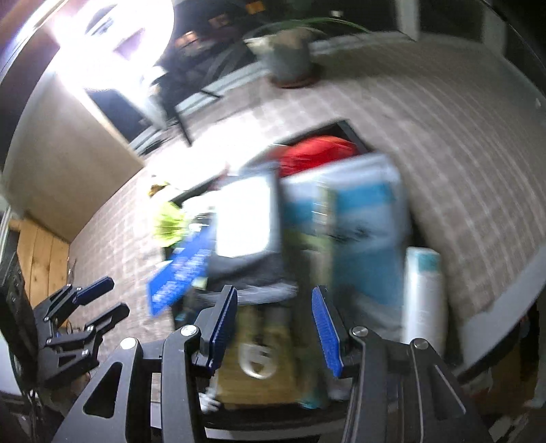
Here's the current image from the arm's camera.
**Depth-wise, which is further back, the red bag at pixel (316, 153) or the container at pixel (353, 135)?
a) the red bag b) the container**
b

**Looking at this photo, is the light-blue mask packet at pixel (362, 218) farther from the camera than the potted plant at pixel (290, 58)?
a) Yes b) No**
b

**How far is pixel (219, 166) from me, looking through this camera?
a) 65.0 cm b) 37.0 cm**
b

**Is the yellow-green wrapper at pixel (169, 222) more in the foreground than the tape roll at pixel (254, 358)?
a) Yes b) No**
b

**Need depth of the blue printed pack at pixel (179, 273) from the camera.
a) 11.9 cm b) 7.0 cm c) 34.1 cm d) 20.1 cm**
d

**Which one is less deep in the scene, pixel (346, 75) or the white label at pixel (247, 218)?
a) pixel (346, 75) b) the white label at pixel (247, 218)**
b

